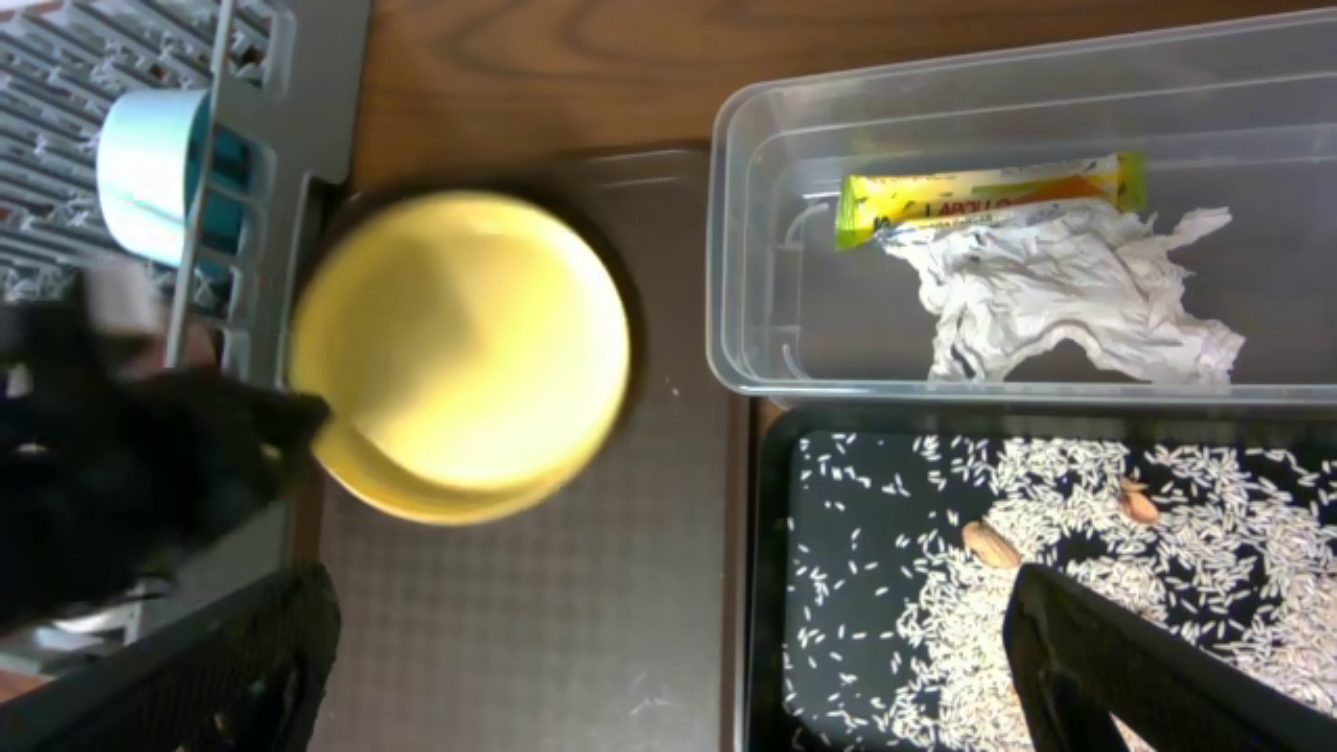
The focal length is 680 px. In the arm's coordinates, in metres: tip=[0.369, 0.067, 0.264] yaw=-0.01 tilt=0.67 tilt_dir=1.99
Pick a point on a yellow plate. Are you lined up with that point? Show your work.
Yellow plate: pixel (462, 347)
Going straight down, the gripper lands at: (829, 529)
Error right in the picture ≈ -0.220 m
Error up in the picture ≈ 0.106 m
Picture right, in the arm's axes = (cos(yaw), sin(yaw)) = (cos(-0.01), sin(-0.01)) = (1.000, -0.010)
Picture up, in the arm's axes = (-sin(yaw), cos(yaw)) = (0.010, 1.000)
Move = error right × picture right + error up × picture up = -0.220 × (1.000, -0.010) + 0.106 × (0.010, 1.000) = (-0.219, 0.108) m
Target = tip + move = (0.369, 0.067) + (-0.219, 0.108) = (0.150, 0.175) m
Length of the move = √((-0.219)² + 0.108²) = 0.244 m
Lined up (within 0.02 m)? 0.244 ≥ 0.02, so no
